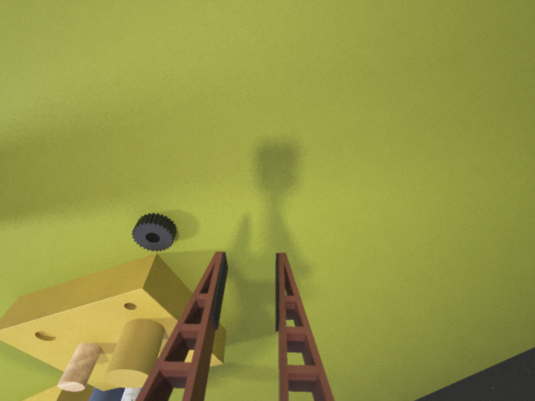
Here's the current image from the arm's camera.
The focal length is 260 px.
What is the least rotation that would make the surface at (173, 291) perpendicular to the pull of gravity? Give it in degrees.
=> 90°.
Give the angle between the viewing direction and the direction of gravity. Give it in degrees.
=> 35°.
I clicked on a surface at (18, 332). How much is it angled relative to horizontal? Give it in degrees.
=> 0°.
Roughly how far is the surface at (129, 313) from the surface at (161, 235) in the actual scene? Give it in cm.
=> 9 centimeters.
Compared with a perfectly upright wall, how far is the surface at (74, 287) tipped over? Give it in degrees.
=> 0°.
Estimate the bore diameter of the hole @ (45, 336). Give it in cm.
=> 2 centimeters.
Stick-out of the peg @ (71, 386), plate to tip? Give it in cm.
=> 4 centimeters.
